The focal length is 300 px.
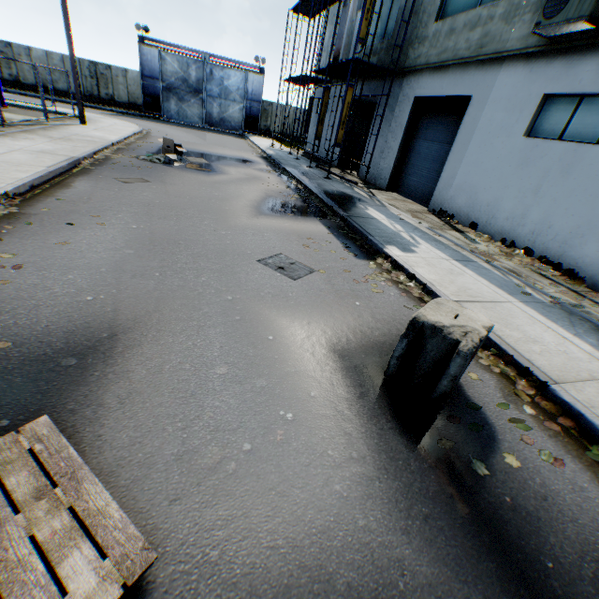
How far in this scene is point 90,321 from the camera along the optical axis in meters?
3.38

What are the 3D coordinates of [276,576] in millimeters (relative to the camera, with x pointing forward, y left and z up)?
(1799, 138, -1661)

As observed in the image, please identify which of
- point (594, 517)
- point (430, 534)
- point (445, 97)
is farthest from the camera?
point (445, 97)

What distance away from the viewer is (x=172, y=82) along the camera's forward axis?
2933cm

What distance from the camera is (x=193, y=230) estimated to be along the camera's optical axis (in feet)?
20.6

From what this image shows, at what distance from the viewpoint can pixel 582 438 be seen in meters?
3.22

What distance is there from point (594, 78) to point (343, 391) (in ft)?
32.1

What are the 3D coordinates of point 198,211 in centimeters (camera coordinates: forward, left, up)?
(740, 249, 216)

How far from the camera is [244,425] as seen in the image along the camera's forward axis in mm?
2619

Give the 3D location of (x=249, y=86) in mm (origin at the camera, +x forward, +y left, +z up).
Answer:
(30969, 5178, 22017)

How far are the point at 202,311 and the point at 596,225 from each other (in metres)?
8.95

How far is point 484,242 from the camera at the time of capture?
30.3 feet

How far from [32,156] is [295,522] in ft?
36.1

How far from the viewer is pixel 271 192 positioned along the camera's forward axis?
10.8 m

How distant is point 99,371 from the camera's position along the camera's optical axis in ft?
9.29

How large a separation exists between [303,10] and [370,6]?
38.4 ft

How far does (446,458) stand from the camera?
2.71 metres

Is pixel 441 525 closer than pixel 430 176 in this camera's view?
Yes

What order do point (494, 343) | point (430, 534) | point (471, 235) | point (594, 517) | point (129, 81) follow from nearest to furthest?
1. point (430, 534)
2. point (594, 517)
3. point (494, 343)
4. point (471, 235)
5. point (129, 81)

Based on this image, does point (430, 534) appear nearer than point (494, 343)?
Yes

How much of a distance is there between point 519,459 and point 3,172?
10378 millimetres

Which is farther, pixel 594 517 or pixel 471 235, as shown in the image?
pixel 471 235

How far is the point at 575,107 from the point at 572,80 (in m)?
0.65
